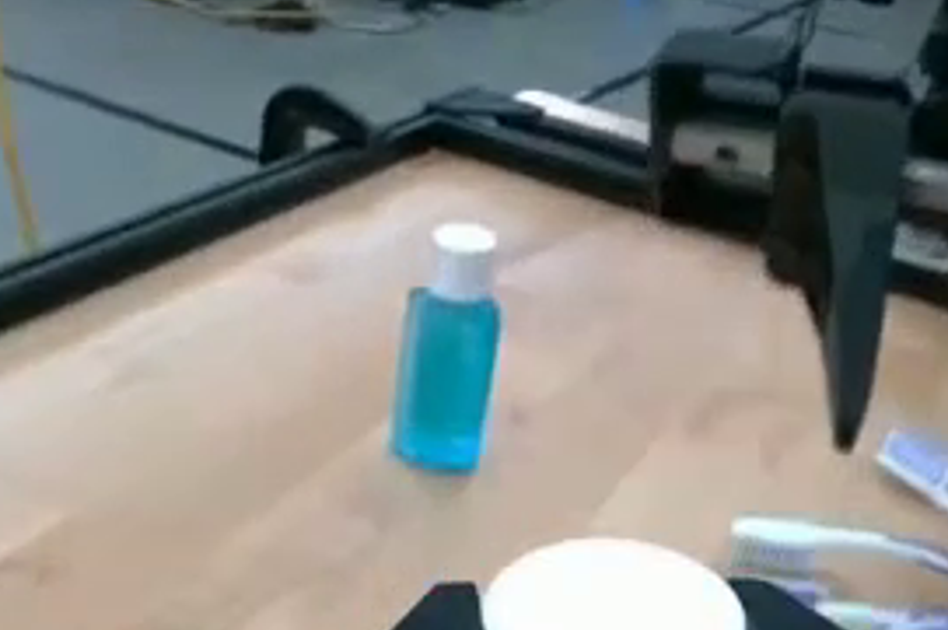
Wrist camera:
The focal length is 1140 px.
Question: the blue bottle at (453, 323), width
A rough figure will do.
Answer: Around 0.03 metres, I'd say.

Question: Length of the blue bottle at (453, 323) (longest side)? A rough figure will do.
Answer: close to 0.09 metres

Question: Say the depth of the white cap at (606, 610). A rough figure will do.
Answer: 0.10 metres.

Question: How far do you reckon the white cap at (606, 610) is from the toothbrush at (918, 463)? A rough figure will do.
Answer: roughly 0.41 metres

